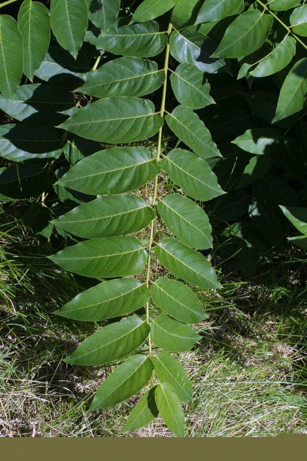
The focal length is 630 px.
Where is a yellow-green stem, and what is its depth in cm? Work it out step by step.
Position in the image: (155, 179)
Opposite edges: (151, 354), (169, 25)
Span in pixels = sqrt((169 - 151)**2 + (354 - 25)**2) = 329 px
Physical span ~ 40.5 cm
Depth = focal length * physical span / span in pixels = 630 * 40.5 / 329 = 77.6 cm
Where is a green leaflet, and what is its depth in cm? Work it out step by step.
Position in the image: (115, 120)
Opposite edges: (57, 126), (161, 118)
Span in pixels = sqrt((161 - 57)**2 + (126 - 118)**2) = 104 px
Physical span ~ 12.0 cm
Depth = focal length * physical span / span in pixels = 630 * 12.0 / 104 = 72.7 cm
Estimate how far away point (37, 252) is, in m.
0.995
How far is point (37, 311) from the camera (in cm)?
102.4
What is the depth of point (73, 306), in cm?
71.8
